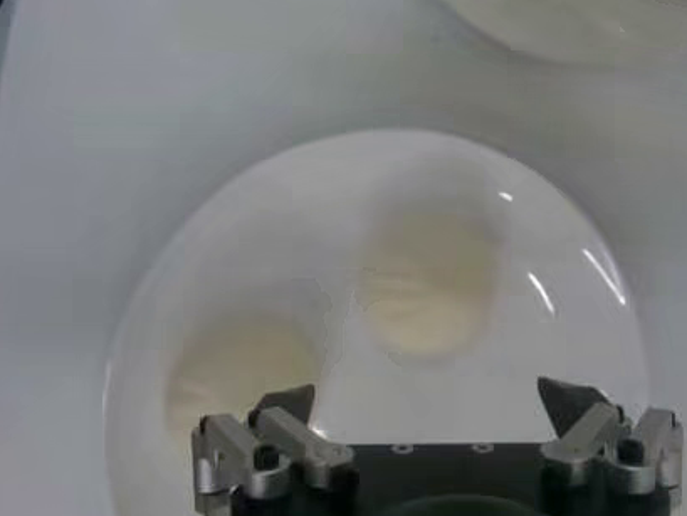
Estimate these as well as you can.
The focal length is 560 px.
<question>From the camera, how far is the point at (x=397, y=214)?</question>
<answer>Depth: 313 millimetres.</answer>
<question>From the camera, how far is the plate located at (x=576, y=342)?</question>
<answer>Depth: 330 millimetres.</answer>
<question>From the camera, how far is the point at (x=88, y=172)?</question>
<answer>Depth: 300 millimetres.</answer>
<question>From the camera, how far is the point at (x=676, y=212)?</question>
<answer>Depth: 354 millimetres.</answer>
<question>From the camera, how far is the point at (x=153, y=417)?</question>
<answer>Depth: 298 millimetres.</answer>
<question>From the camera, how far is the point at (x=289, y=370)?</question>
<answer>Depth: 313 millimetres.</answer>
